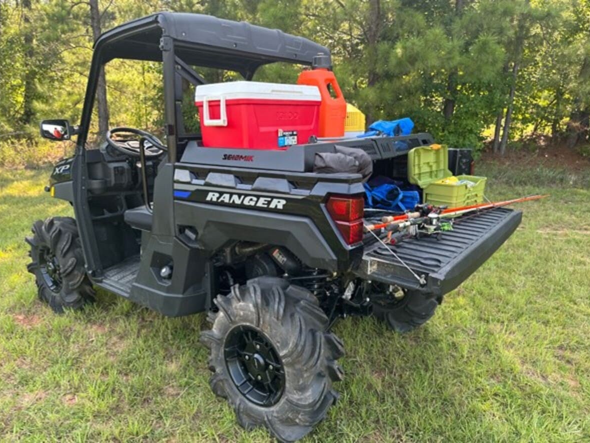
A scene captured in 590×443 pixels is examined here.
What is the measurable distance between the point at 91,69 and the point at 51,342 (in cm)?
189

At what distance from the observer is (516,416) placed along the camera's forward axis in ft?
7.83

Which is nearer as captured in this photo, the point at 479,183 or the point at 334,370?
the point at 334,370

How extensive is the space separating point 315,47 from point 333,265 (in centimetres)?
197

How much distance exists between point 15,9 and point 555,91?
15.2 m

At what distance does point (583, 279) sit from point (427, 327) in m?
1.81

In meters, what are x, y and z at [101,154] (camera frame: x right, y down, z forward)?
(-1.47, -0.51, 3.42)

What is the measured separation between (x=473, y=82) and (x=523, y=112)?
2.66 metres

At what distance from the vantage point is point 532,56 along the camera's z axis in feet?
30.0

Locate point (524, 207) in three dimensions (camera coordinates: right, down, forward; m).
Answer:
(3.62, -0.22, 7.06)

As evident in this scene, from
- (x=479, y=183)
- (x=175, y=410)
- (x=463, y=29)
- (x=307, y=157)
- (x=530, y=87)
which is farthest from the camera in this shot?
(x=530, y=87)

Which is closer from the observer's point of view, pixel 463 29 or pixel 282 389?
pixel 282 389

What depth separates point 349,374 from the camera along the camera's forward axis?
2.76 metres

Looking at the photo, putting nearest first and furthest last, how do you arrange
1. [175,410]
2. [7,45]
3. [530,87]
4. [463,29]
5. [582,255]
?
1. [175,410]
2. [582,255]
3. [463,29]
4. [530,87]
5. [7,45]

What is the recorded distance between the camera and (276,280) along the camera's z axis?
234cm

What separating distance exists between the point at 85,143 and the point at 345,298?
2.21 meters

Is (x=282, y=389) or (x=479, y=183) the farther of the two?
(x=479, y=183)

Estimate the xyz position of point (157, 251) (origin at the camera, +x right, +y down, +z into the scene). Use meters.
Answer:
(-0.83, 0.18, 2.69)

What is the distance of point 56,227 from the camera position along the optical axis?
3456 millimetres

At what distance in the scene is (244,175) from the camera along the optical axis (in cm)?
223

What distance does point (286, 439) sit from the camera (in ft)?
7.21

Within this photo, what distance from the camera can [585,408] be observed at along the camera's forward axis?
8.15 feet

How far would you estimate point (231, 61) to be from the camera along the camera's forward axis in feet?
11.0
